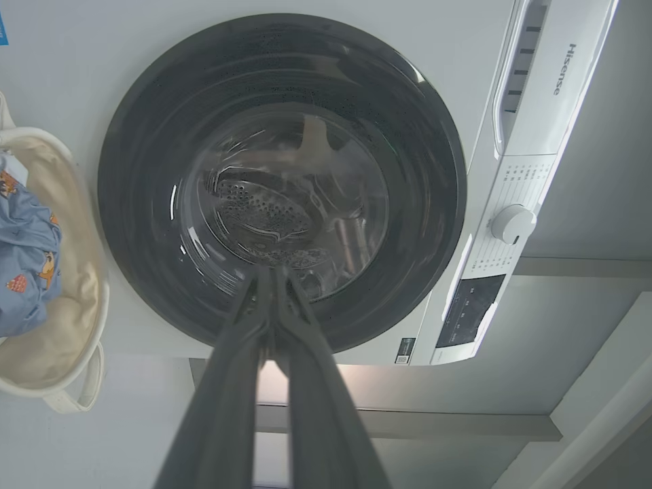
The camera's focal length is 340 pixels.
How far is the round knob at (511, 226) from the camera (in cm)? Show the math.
Actual size ≈ 5.4 cm
Edges: (502, 241), (525, 207)
Size in the image = √((525 − 502)² + (241 − 207)²) = 41 px
Depth = focal length × actual size ÷ size in the image = 340 × 5.4 ÷ 41 = 44.8 cm
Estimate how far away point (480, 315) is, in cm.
56.5
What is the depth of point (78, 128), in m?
0.432
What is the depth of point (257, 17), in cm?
32.8
